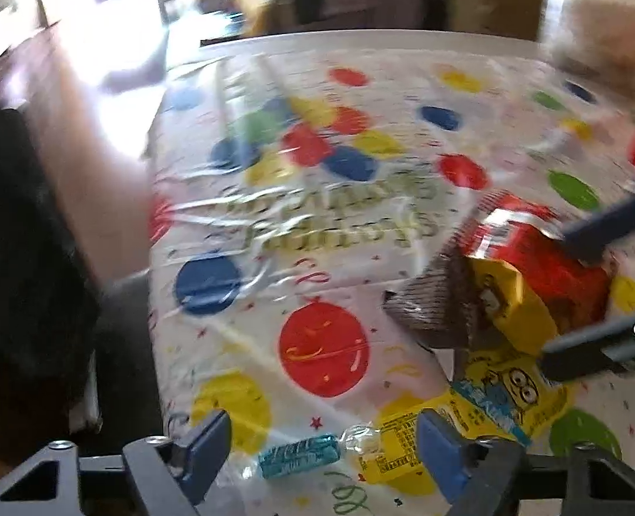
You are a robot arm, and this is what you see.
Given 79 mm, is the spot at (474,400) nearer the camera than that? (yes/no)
no

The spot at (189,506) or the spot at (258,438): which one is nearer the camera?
Looks like the spot at (189,506).

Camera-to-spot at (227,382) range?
It's 200 mm away.

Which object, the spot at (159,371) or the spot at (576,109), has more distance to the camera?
The more distant is the spot at (576,109).

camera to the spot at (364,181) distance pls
The spot at (364,181) sits about 310 mm away.

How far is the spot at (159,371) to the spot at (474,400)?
About 155 mm apart.

